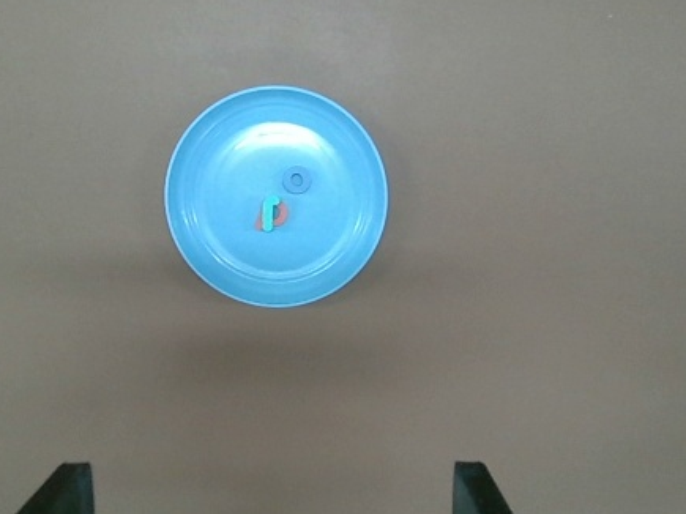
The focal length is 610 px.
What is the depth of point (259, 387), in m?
0.59
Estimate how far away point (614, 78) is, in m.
0.56
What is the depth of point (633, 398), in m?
0.62
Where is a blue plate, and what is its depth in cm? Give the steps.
Location: (275, 178)
Edge pixels: (166, 197), (387, 197)
Size in the image = 387 - 166 = 221 px
True size: about 19.6 cm
Distance = focal length * true size / size in the image = 610 * 19.6 / 221 = 54.1 cm
